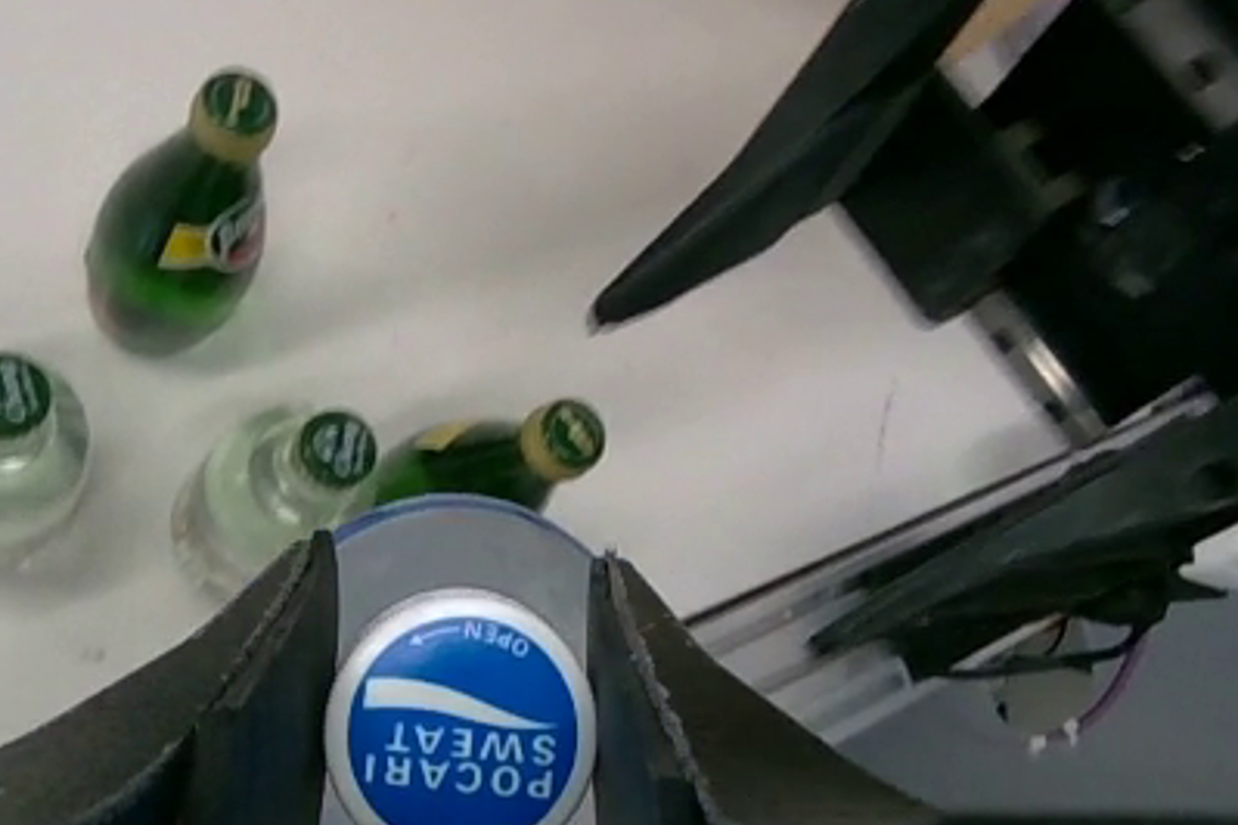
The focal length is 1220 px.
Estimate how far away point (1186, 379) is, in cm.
24.1
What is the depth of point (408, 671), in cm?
12.5
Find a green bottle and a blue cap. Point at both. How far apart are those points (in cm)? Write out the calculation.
Green bottle: pixel (175, 246), depth ≈ 46.1 cm
Blue cap: pixel (457, 721), depth ≈ 12.4 cm
Difference in the image plane ≈ 16.0 cm
Depth difference = 46.1 - 12.4 = 33.7 cm
Total distance = √(difference in the image plane² + depth difference²) = √(16.0² + 33.7²) = 37.3 cm
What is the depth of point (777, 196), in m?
0.256
